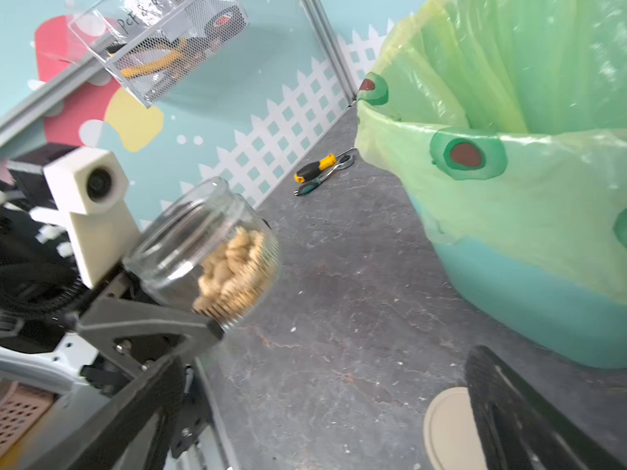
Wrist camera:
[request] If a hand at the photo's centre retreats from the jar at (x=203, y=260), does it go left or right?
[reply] right
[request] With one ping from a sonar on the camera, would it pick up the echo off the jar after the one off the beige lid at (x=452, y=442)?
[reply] no
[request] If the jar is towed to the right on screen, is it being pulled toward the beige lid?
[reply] yes
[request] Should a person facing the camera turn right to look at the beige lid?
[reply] no
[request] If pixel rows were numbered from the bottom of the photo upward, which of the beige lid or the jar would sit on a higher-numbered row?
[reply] the jar
